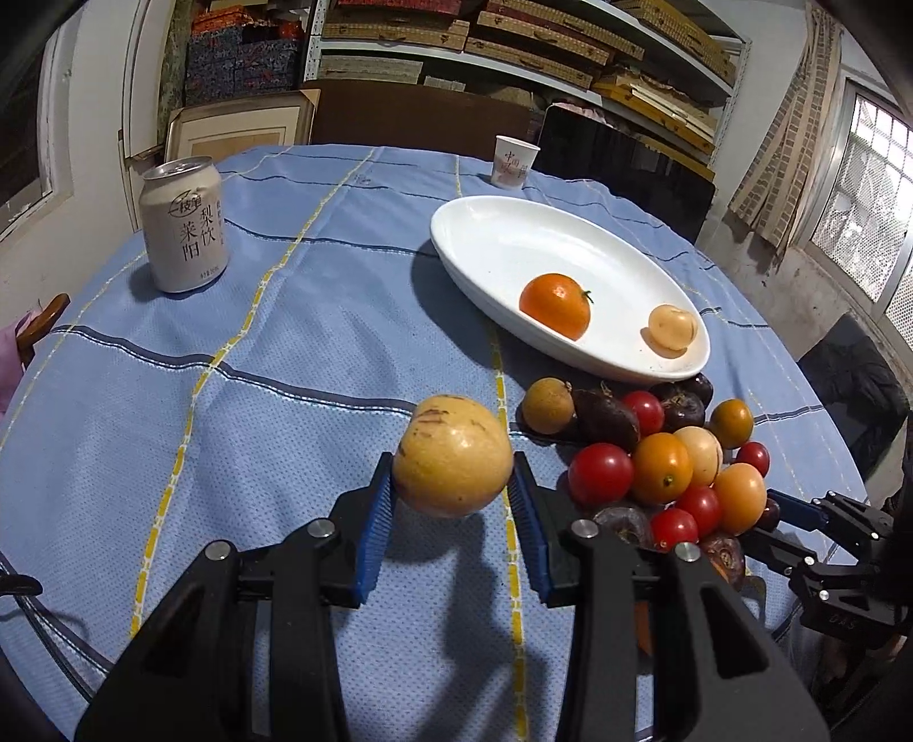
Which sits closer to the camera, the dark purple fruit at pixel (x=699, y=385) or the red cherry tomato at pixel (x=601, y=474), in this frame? red cherry tomato
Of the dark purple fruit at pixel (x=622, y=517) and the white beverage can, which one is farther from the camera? white beverage can
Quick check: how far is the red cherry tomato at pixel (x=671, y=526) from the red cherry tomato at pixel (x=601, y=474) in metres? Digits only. 0.044
